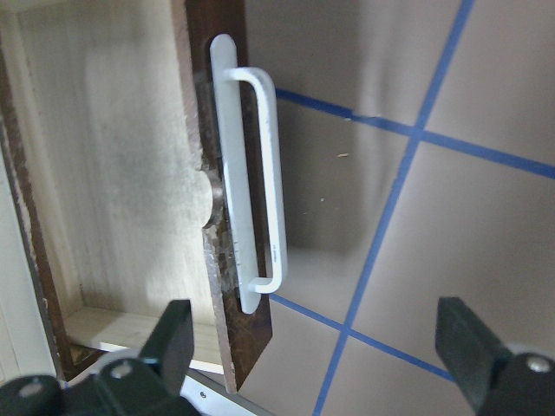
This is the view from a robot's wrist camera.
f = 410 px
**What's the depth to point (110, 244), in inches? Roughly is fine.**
16 in

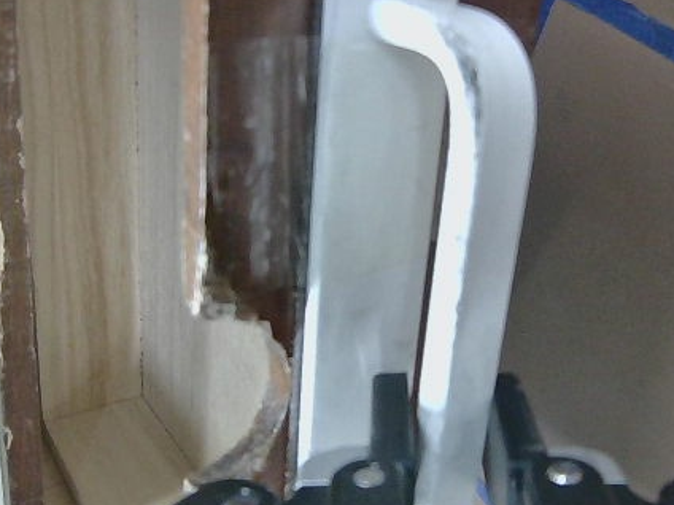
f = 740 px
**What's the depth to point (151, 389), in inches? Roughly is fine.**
15 in

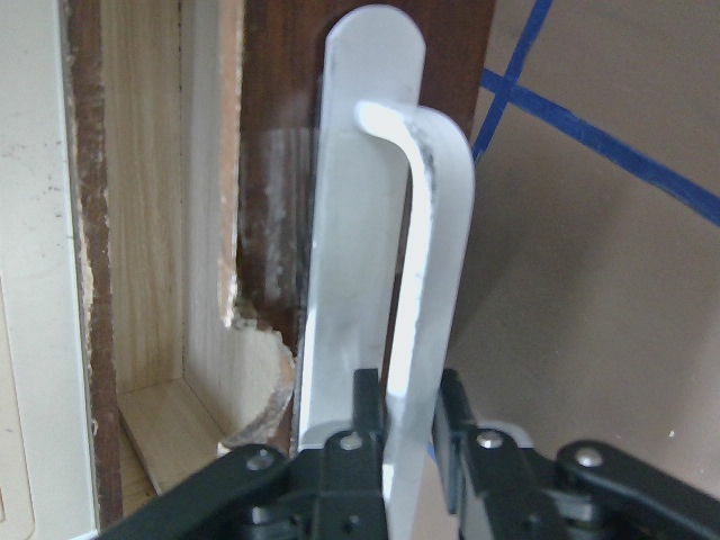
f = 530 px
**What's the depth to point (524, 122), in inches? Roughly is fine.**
11 in

